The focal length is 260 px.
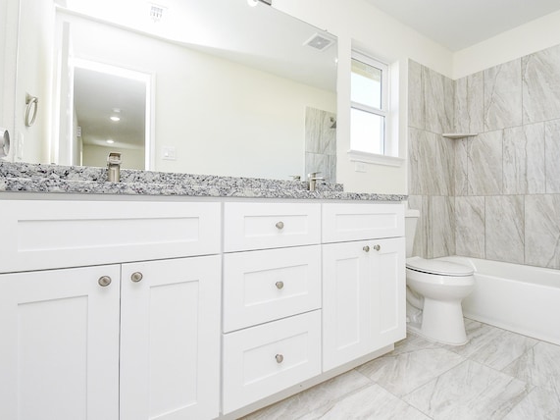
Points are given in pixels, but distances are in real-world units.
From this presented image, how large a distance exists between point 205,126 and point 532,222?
268 centimetres

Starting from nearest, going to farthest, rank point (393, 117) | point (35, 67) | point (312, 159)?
point (35, 67) → point (312, 159) → point (393, 117)

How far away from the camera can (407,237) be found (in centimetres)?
194

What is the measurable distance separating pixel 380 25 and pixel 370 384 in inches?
99.2

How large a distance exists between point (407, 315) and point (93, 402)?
189cm

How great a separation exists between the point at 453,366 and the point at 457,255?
5.15ft

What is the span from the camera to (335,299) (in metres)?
1.18

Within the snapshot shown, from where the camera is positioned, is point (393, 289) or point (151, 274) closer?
point (151, 274)

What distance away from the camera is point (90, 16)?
1210 mm

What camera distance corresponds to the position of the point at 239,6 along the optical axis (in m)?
1.54

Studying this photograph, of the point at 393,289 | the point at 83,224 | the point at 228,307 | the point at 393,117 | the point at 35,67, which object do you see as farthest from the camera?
the point at 393,117

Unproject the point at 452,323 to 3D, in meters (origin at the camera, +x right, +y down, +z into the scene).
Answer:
(1.09, 0.71, 1.61)

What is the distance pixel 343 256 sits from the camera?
47.8 inches

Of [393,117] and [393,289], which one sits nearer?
[393,289]

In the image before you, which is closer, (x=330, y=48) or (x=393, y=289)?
(x=393, y=289)

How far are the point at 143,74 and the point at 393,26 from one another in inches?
81.1

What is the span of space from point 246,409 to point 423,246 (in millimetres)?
1993

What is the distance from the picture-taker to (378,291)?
132 cm

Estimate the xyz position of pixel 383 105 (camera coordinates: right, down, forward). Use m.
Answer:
(0.92, -0.92, 2.28)

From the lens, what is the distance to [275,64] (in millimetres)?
1664

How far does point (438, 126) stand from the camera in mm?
2494

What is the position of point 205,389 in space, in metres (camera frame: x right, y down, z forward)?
(-0.24, 0.60, 0.89)

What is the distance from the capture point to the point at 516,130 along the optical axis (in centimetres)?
222
